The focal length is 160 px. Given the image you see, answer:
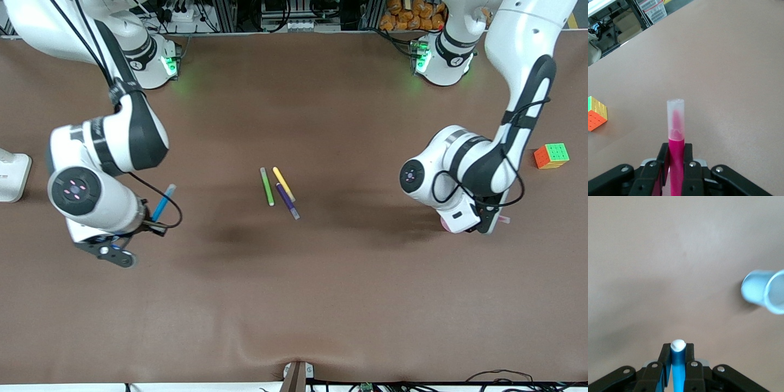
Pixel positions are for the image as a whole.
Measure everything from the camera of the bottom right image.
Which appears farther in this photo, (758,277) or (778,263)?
(778,263)

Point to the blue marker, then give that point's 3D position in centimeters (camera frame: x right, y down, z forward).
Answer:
(678, 367), at (-0.7, 6.8, 14.6)

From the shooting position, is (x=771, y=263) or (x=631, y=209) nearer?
(x=631, y=209)

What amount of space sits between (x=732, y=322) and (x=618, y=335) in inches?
11.50

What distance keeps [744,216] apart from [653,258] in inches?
9.55

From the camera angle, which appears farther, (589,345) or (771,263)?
(771,263)

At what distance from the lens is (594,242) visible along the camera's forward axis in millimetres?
342

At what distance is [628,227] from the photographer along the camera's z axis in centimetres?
34.7

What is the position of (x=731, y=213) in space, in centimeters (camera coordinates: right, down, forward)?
(10.8, -19.3, 37.3)

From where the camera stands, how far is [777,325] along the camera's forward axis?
0.445 metres

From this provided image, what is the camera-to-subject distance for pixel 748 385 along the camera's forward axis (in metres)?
0.091

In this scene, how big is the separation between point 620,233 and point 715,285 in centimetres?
25.0

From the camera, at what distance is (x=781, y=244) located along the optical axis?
0.405 metres

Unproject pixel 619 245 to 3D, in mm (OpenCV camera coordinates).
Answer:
(-146, -106, 351)

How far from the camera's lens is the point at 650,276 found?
0.372 metres

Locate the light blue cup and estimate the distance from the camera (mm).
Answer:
[772,291], 405 mm

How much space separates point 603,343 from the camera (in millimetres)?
382

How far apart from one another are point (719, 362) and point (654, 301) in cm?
24.8

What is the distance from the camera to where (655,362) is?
119 millimetres
